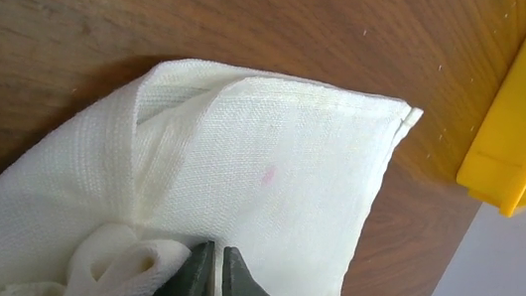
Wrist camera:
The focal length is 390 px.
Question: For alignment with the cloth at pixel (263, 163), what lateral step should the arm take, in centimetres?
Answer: 1.7 cm to the right

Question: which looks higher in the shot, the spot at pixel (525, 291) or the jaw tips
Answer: The jaw tips

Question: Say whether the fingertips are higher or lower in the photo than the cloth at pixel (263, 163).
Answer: Lower

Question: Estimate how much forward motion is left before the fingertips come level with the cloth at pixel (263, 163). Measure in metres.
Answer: About 0.024 m

